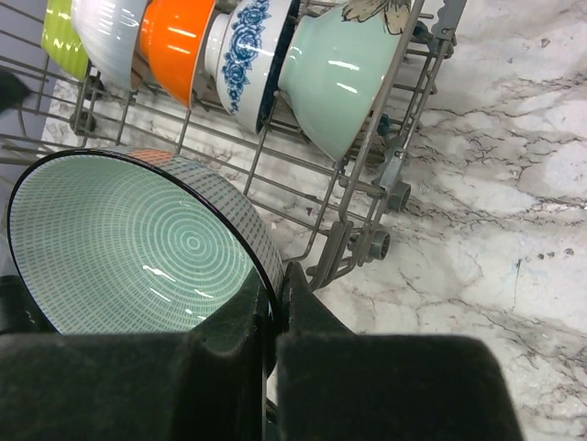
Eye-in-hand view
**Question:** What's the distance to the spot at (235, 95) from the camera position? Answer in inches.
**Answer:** 10.8in

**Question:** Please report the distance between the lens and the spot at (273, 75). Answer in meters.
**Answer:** 0.263m

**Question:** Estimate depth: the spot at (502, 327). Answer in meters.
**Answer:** 0.296m

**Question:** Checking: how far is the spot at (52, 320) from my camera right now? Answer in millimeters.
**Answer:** 155mm

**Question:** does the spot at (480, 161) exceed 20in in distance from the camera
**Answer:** no

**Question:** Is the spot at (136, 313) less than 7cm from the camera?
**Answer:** no

